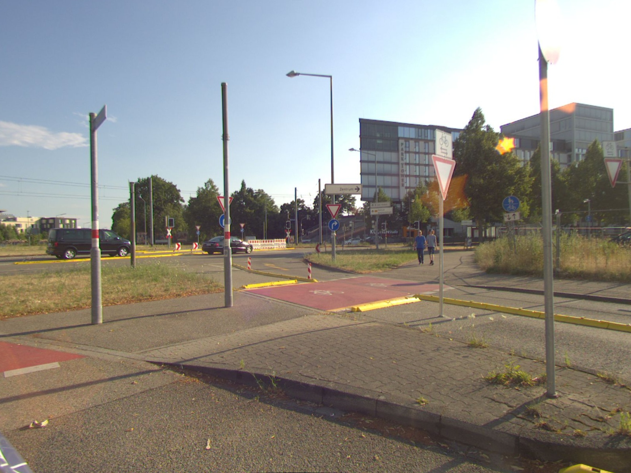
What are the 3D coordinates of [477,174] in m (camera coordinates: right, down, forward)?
(16.47, -6.15, 40.77)

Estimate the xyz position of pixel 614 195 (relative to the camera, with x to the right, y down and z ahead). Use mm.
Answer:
(36325, -4830, 49545)

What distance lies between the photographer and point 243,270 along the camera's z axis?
56.8ft

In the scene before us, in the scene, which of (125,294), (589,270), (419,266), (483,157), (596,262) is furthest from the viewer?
(483,157)

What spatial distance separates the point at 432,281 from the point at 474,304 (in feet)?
16.2

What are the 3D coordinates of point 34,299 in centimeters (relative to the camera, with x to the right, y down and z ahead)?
(-638, 138, 866)

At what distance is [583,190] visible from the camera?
49957mm

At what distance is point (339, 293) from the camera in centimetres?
999

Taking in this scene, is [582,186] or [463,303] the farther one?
[582,186]

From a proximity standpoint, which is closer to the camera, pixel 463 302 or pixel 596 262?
pixel 463 302

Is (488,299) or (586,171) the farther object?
(586,171)

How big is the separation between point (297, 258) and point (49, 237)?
52.3ft

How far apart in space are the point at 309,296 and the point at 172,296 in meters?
3.34

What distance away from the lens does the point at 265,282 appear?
12539 mm

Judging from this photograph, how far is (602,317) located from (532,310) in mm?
1077

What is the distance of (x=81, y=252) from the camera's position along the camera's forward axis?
82.6 feet

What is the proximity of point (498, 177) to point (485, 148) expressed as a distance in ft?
10.7

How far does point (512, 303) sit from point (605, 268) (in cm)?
531

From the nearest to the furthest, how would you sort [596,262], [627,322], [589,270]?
[627,322] → [589,270] → [596,262]

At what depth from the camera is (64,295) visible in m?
9.25

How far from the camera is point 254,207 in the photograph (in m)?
75.2

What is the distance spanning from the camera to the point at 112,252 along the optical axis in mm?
26599

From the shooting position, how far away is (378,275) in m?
15.5
